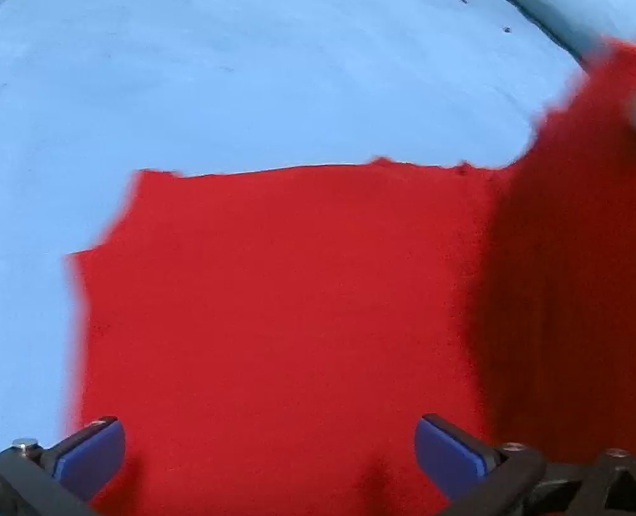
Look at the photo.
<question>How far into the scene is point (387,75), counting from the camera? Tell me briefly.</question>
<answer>Looks like 18.3 inches.</answer>
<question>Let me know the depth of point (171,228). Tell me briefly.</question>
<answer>Somewhere near 10.6 inches.</answer>
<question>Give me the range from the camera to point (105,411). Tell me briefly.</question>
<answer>About 7.5 inches from the camera.</answer>
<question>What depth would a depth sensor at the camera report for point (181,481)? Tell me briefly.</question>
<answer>6.9 inches from the camera.</answer>
